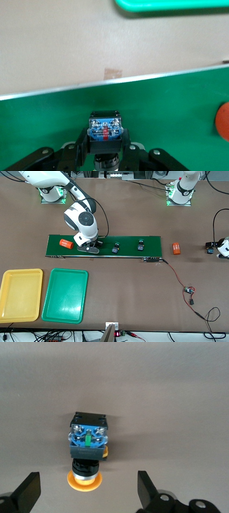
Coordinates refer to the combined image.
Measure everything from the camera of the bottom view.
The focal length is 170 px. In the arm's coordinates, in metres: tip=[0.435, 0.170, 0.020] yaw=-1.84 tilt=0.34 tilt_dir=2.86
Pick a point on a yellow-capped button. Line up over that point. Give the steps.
Yellow-capped button: at (85, 481)
Going straight down, the gripper lands at: (90, 471)
Gap right in the image ~ -0.005 m
Gap up in the image ~ -0.014 m
Image right, in the arm's axes = (cos(yaw), sin(yaw)) = (cos(-1.84), sin(-1.84)) = (-0.266, -0.964)
Image up, in the arm's axes = (-sin(yaw), cos(yaw)) = (0.964, -0.266)
Move = gap right * image right + gap up * image up = -0.005 * (-0.266, -0.964) + (-0.014) * (0.964, -0.266) = (-0.012, 0.009) m
Target = tip + move = (0.435, 0.170) + (-0.012, 0.009) = (0.423, 0.179) m
Length of the move = sqrt((-0.012)**2 + 0.009**2) = 0.015 m
Lined up already (within 0.02 m)? 0.015 < 0.02, so yes
